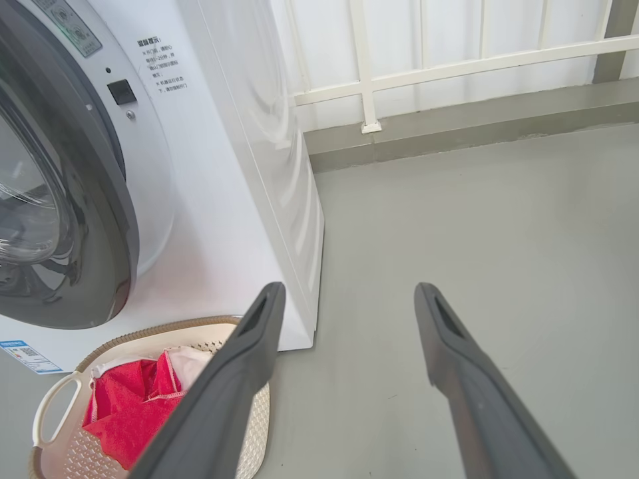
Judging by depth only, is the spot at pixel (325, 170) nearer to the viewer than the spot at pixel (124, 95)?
nope
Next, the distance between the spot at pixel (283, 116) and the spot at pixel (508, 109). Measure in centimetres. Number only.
82
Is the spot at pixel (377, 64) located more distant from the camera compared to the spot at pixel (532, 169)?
yep
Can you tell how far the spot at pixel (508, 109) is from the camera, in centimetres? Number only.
99
